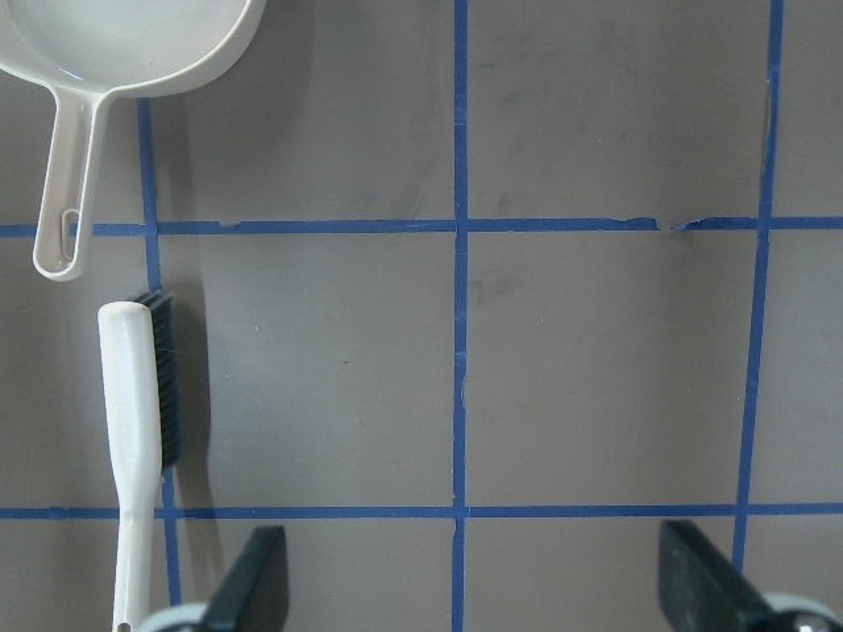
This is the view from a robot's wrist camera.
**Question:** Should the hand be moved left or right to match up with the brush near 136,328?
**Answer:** left

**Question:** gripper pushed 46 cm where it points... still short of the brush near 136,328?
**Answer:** no

